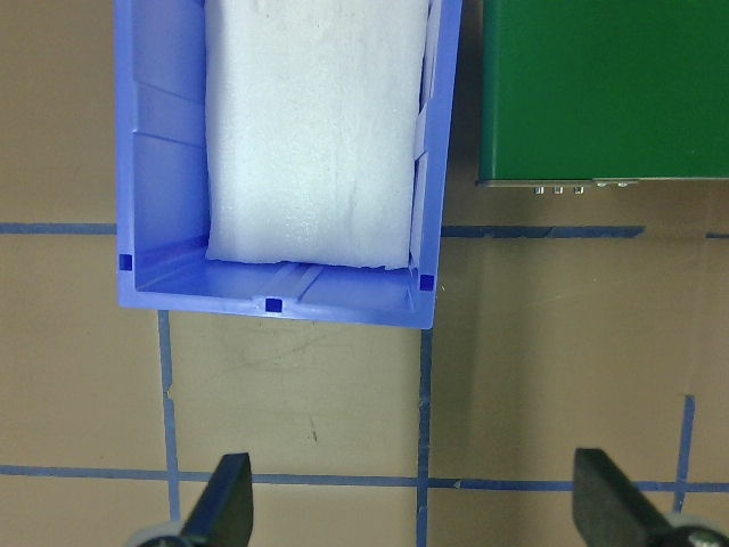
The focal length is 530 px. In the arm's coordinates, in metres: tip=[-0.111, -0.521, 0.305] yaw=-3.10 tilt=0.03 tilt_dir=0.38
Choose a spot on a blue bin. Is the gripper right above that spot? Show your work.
Blue bin: pixel (165, 272)
Where the gripper would land: (398, 332)
Offset right in the picture ≈ -0.162 m
Offset up in the picture ≈ 0.038 m
Picture right, in the arm's axes = (cos(yaw), sin(yaw)) = (cos(-3.10), sin(-3.10)) = (-0.999, -0.042)
Picture up, in the arm's axes = (-sin(yaw), cos(yaw)) = (0.042, -0.999)
Move = offset right × picture right + offset up × picture up = -0.162 × (-0.999, -0.042) + 0.038 × (0.042, -0.999) = (0.163, -0.031) m
Goal = tip + move = (-0.111, -0.521) + (0.163, -0.031) = (0.052, -0.552) m
Distance to move = √(0.163² + (-0.031)²) = 0.166 m
Lined up (within 0.02 m)? 0.166 ≥ 0.02, so no
